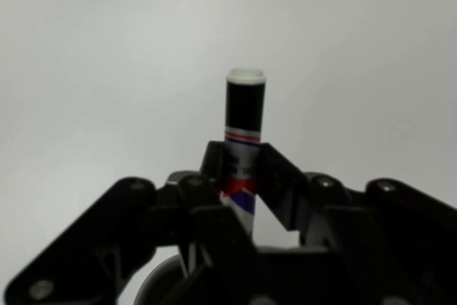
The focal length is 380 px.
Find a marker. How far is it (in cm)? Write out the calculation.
Position in the image: (245, 80)
Edges: (225, 149), (258, 151)
Size in pixels = √((258 - 225)² + (151 - 149)²) = 33 px
True size ≈ 1.3 cm
Distance = focal length · true size / size in pixels = 380 · 1.3 / 33 = 15.0 cm
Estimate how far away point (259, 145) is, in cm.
16.0
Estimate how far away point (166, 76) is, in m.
0.440
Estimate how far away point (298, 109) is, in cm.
43.5
